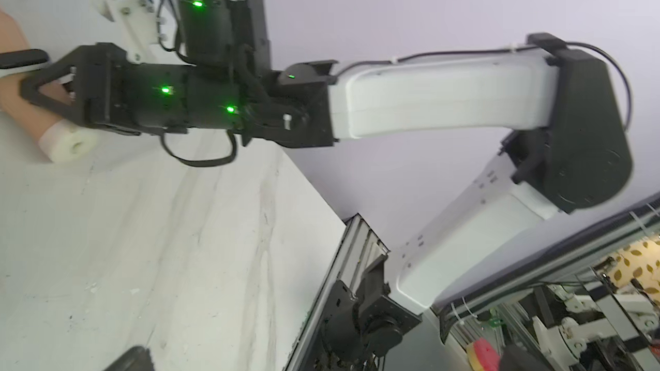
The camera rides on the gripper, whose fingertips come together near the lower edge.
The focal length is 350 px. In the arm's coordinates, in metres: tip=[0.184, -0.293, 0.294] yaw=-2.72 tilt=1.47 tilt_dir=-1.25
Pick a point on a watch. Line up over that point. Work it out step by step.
Watch: at (25, 60)
Where the gripper would land: below the picture
Error right in the picture: about -0.196 m
Error up in the picture: about 0.277 m
Picture right, in the arm's axes = (cos(yaw), sin(yaw)) = (cos(-2.72), sin(-2.72)) = (-0.912, -0.409)
Picture up, in the arm's axes = (-sin(yaw), cos(yaw)) = (0.409, -0.912)
Move = error right * picture right + error up * picture up = -0.196 * (-0.912, -0.409) + 0.277 * (0.409, -0.912) = (0.292, -0.172) m
Goal = tip + move = (0.184, -0.293) + (0.292, -0.172) = (0.476, -0.465) m
Length of the move = sqrt(0.292^2 + (-0.172)^2) = 0.339 m
Lined up already (within 0.02 m)? 0.339 >= 0.02, so no
